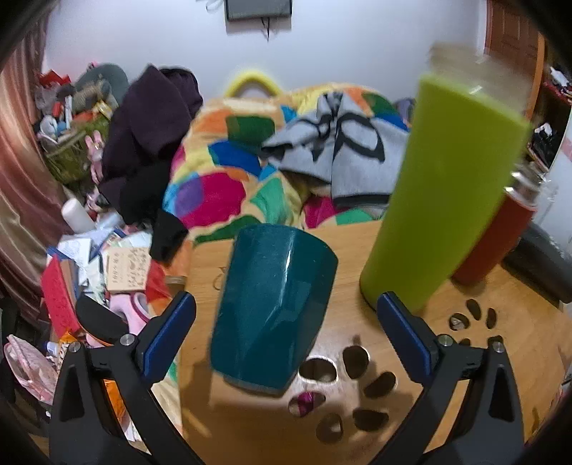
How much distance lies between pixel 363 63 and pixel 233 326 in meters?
1.82

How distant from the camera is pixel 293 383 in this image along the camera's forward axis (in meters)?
0.13

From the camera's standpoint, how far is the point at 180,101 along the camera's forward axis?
0.56 metres

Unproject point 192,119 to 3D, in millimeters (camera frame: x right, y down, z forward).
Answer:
(-305, -364, 603)

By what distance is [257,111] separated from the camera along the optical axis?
63.7 cm

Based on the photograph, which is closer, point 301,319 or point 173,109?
point 301,319

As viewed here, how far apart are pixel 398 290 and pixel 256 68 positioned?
5.233ft

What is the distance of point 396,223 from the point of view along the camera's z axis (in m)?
0.11

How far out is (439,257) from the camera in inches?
3.91

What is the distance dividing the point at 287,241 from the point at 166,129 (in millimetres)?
666

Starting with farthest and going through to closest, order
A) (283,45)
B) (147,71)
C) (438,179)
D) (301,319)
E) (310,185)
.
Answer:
(283,45)
(147,71)
(310,185)
(301,319)
(438,179)

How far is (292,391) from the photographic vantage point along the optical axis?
4.80 inches

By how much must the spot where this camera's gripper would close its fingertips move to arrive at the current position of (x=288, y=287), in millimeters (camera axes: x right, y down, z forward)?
(1, -7, -22)

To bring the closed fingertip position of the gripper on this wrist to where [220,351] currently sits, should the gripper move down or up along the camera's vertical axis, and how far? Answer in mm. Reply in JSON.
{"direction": "down", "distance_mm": 30}

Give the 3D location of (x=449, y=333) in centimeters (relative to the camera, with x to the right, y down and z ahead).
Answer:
(14.0, 8.8, 13.5)

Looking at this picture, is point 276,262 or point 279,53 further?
point 279,53

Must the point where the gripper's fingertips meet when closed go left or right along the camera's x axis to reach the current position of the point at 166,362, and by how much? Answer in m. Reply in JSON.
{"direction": "left", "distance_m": 0.050}

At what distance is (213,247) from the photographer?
0.21 metres

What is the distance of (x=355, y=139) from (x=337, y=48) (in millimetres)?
1355

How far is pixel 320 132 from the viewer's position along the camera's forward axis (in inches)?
17.04

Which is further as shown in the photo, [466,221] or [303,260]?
[303,260]

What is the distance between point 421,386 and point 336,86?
38.15 inches

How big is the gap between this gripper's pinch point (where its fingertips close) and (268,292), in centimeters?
2.6

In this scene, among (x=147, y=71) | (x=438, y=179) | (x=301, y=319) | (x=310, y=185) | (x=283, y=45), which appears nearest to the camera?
(x=438, y=179)

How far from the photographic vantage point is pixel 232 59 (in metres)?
1.11

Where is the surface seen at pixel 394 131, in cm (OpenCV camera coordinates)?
(24.8, -23.0, 42.5)

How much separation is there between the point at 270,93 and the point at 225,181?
1.27 m
